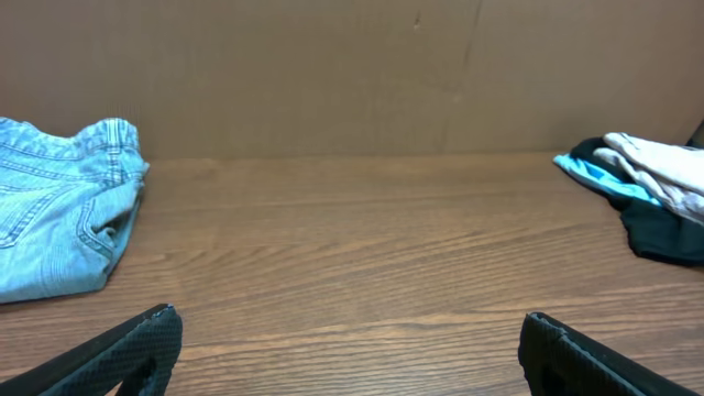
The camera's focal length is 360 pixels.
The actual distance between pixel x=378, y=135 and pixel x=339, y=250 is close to 0.292 metres.
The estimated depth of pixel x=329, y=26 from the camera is 0.514 metres.
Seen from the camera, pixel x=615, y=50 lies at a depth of 0.645 metres.
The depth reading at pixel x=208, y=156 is 0.583 metres.
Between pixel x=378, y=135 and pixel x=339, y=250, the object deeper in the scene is pixel x=378, y=135.
